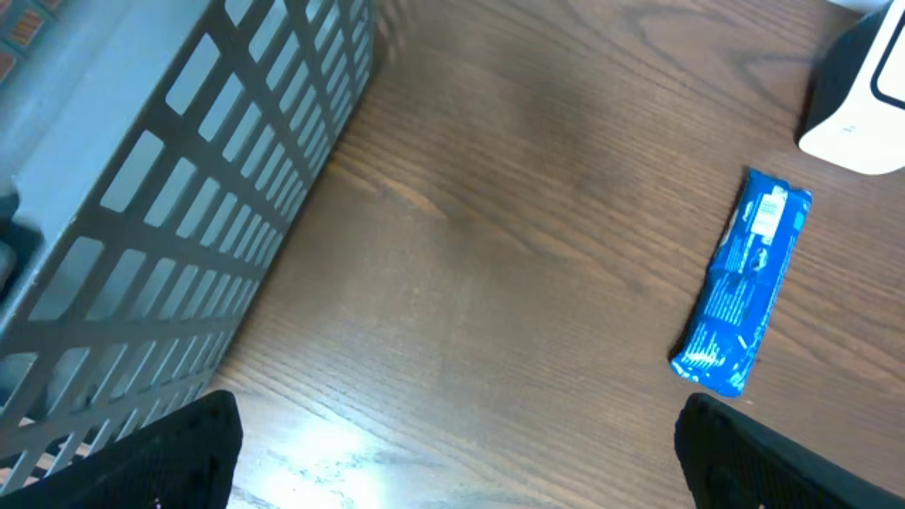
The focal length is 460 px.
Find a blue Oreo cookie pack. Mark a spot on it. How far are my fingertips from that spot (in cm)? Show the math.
Where the fingertips would meet: at (450, 418), depth ≈ 9.5 cm
Blue Oreo cookie pack: at (745, 273), depth ≈ 37.1 cm
Forward = object depth - fingertip depth = 37.1 - 9.5 = 27.6 cm
Right of the fingertips ≈ 23.8 cm
Down from the fingertips ≈ -1.9 cm
Distance = √(forward² + right² + down²) = √(27.6² + 23.8² + (-1.9)²) = 36.5 cm
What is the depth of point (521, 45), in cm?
41.8
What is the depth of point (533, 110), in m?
0.408
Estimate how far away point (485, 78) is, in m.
0.410
